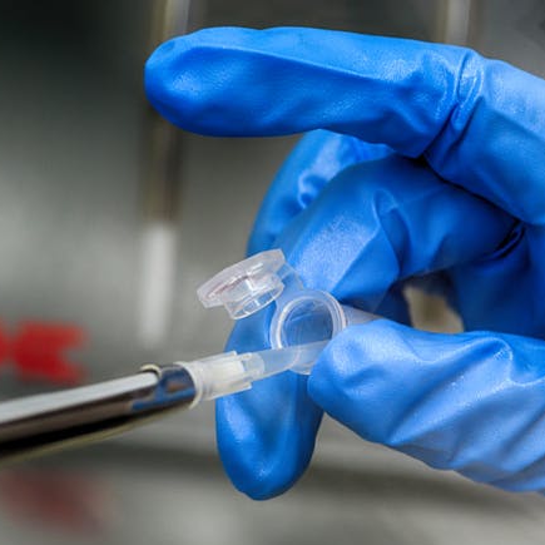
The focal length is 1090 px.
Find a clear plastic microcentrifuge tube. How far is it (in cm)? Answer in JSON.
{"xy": [287, 300], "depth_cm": 17.2}
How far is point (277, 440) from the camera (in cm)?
17.9
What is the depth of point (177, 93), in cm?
17.1
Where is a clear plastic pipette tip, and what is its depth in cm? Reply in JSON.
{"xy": [246, 368], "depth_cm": 16.3}
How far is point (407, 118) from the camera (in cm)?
17.4
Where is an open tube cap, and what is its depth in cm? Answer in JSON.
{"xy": [247, 285], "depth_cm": 16.8}
